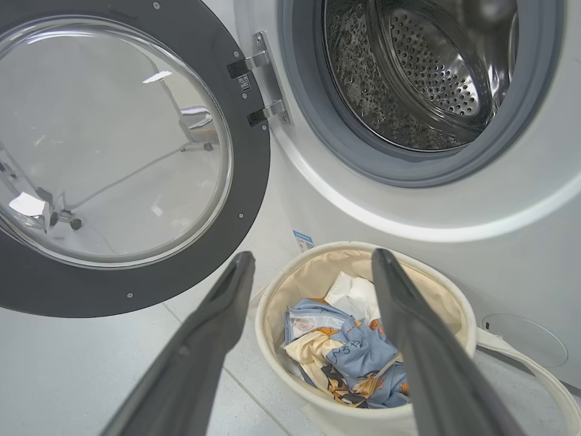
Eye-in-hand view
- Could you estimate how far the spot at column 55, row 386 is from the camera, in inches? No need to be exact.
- approx. 28 in
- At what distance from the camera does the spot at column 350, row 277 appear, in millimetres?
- approx. 540 mm
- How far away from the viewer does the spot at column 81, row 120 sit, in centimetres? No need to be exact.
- approx. 37 cm
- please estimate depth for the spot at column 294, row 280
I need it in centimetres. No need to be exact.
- approx. 50 cm
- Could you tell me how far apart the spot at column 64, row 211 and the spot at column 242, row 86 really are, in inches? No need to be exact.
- approx. 11 in
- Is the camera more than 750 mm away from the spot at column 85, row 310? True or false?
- false
